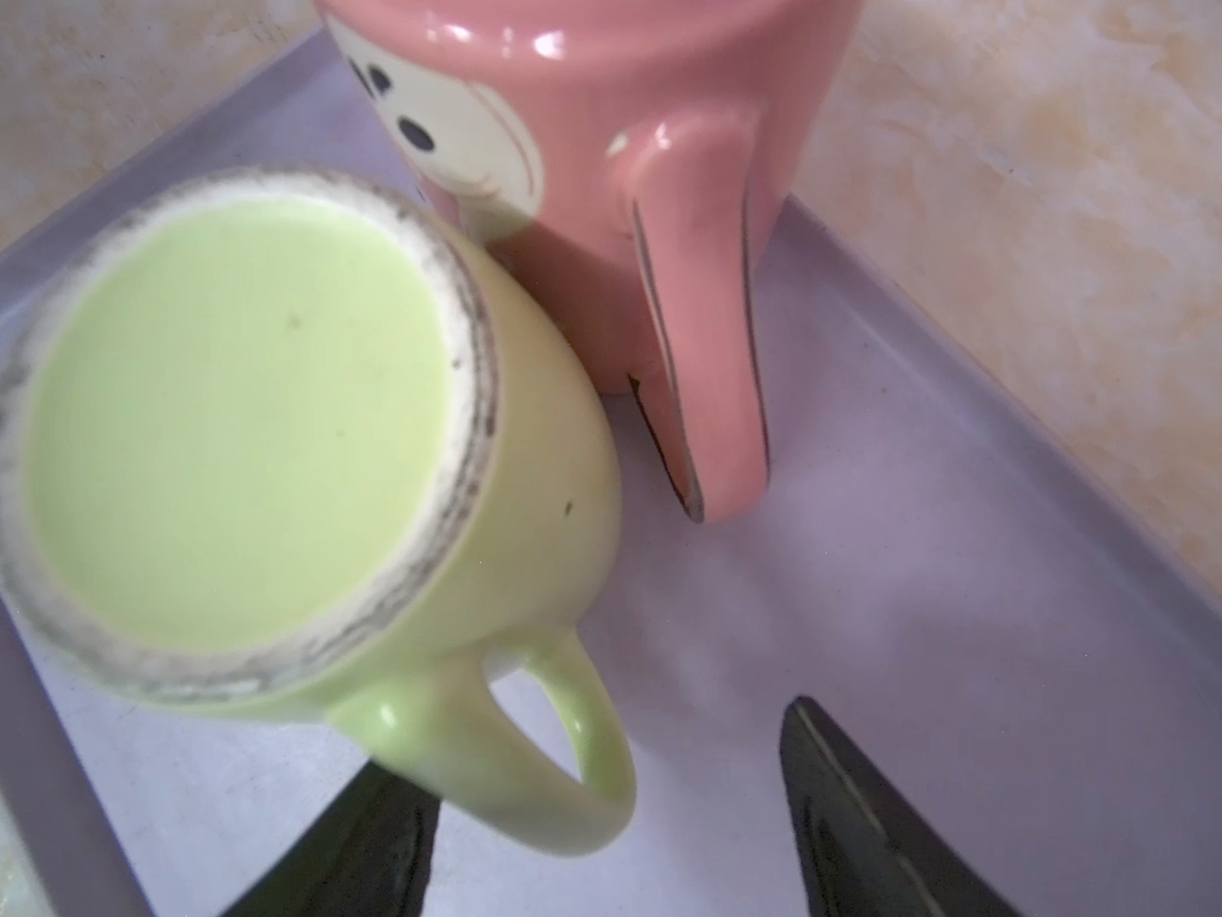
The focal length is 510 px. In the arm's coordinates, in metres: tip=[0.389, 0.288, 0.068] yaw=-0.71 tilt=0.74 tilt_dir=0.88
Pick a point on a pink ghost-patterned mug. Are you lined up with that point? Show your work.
Pink ghost-patterned mug: at (575, 79)
Going straight down, the gripper lands at: (617, 734)
Error right in the image ≈ -0.004 m
Error up in the image ≈ 0.077 m
Image right, in the arm's axes = (cos(yaw), sin(yaw)) = (cos(-0.71), sin(-0.71)) = (0.758, -0.652)
Image up, in the arm's axes = (-sin(yaw), cos(yaw)) = (0.652, 0.758)
Move = error right × image right + error up × image up = -0.004 × (0.758, -0.652) + 0.077 × (0.652, 0.758) = (0.047, 0.061) m
Target = tip + move = (0.389, 0.288) + (0.047, 0.061) = (0.436, 0.349) m
Distance to move = √(0.047² + 0.061²) = 0.077 m
Lined up (within 0.02 m)? 0.077 ≥ 0.02, so no
